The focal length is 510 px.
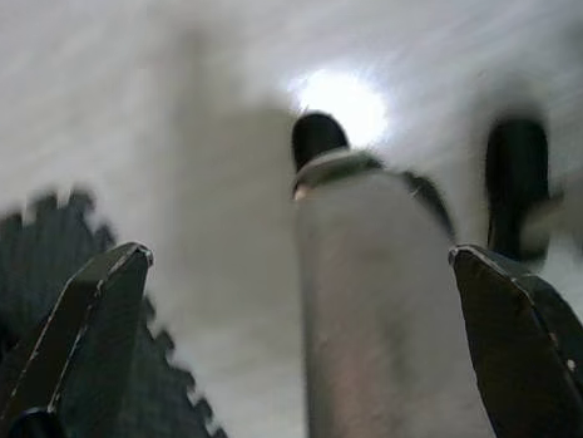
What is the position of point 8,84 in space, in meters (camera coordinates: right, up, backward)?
(-0.343, 0.162, -0.601)

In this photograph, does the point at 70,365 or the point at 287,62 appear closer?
the point at 70,365

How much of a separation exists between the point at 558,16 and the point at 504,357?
618 millimetres

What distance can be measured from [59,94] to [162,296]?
11.21 inches

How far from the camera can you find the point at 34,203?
2.121 ft

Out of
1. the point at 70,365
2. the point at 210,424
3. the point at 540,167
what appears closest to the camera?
the point at 70,365

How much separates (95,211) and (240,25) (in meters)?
0.29

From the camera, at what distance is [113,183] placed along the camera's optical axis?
628 millimetres

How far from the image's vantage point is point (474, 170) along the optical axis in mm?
630

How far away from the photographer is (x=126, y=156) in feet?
2.04

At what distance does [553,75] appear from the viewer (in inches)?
23.72

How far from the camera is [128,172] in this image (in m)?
0.63

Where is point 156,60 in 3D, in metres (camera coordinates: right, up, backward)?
(-0.161, 0.188, -0.600)

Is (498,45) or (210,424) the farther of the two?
(210,424)

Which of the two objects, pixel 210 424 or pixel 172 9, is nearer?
pixel 172 9

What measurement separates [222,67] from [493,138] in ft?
1.09

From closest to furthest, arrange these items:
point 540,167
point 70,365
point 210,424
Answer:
1. point 70,365
2. point 540,167
3. point 210,424

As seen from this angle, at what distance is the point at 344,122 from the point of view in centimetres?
61.8

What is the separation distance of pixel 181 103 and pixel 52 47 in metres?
0.17

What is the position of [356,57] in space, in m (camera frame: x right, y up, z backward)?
(0.076, 0.189, -0.598)

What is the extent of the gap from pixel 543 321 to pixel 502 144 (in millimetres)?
578

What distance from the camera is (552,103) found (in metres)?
0.61

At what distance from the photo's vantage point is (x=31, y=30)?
23.32 inches
